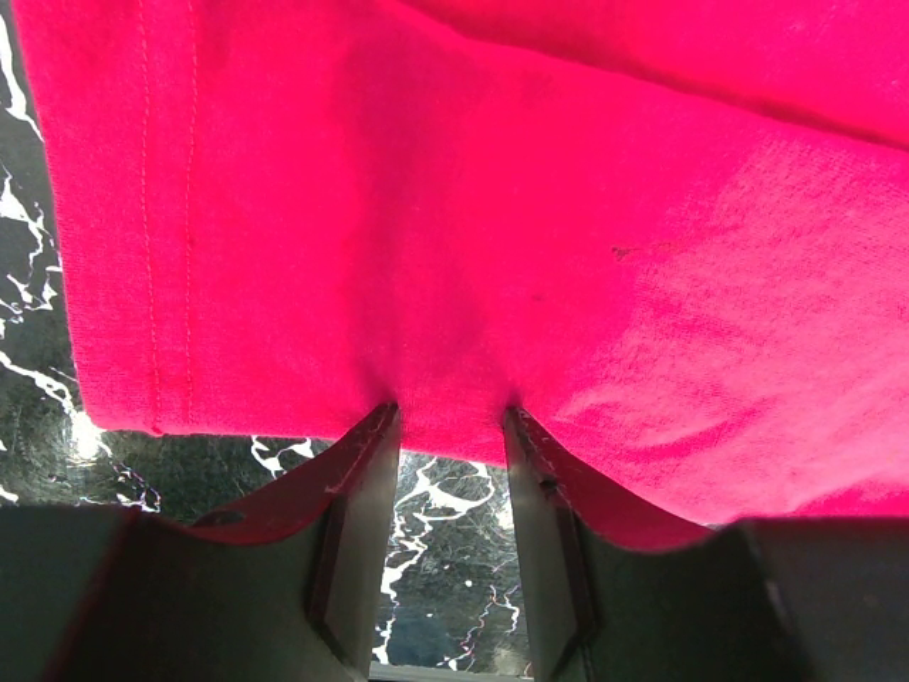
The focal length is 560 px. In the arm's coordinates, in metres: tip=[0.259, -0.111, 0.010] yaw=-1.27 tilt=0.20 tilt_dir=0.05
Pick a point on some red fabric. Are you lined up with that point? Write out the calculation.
Red fabric: at (614, 216)
Where the gripper would land: (449, 416)
Error right in the picture: about 0.035 m
Error up in the picture: about 0.056 m
Picture right, in the arm's axes = (cos(yaw), sin(yaw)) = (cos(-1.27), sin(-1.27)) = (0.296, -0.955)
Picture up, in the arm's axes = (-sin(yaw), cos(yaw)) = (0.955, 0.296)
Move = error right * picture right + error up * picture up = 0.035 * (0.296, -0.955) + 0.056 * (0.955, 0.296) = (0.064, -0.017) m
Goal = tip + move = (0.259, -0.111) + (0.064, -0.017) = (0.323, -0.128) m
Length of the move = sqrt(0.064^2 + (-0.017)^2) = 0.066 m
Lined up (within 0.02 m)? 0.066 >= 0.02, so no
